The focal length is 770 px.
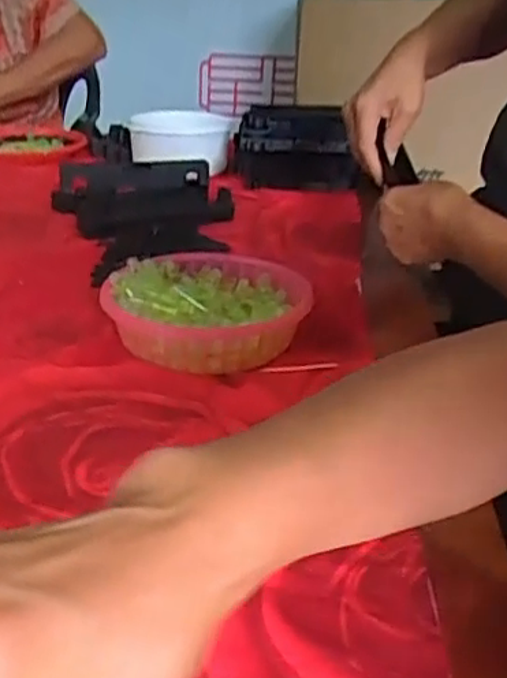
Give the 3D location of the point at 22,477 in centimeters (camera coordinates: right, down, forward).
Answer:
(-14.2, 8.5, 46.2)

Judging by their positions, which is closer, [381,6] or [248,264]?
[248,264]

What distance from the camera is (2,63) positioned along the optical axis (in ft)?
4.351

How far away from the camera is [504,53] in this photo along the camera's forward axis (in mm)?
957

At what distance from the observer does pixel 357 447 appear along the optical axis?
272mm

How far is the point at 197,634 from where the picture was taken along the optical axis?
0.672ft

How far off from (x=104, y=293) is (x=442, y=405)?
400 mm

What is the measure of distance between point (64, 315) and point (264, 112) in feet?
1.715

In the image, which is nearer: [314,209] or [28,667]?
[28,667]

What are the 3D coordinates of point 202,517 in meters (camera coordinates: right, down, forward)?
(-0.015, 0.053, 0.228)

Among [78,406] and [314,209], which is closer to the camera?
[78,406]

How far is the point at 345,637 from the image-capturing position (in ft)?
1.188

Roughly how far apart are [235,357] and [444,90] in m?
0.542

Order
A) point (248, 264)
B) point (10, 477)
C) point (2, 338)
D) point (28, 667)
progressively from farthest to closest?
point (248, 264) > point (2, 338) > point (10, 477) > point (28, 667)

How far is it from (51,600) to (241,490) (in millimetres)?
77

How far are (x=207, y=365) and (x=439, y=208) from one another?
26.7cm

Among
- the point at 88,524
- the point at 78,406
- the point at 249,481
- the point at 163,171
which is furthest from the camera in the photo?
the point at 163,171

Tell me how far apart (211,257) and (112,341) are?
0.436ft

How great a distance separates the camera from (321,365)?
2.023 ft

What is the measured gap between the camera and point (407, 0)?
241.8cm

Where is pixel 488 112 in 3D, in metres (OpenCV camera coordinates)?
(0.307, -0.294, 1.065)

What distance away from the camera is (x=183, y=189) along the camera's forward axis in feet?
3.277

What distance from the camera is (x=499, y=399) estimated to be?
1.010ft
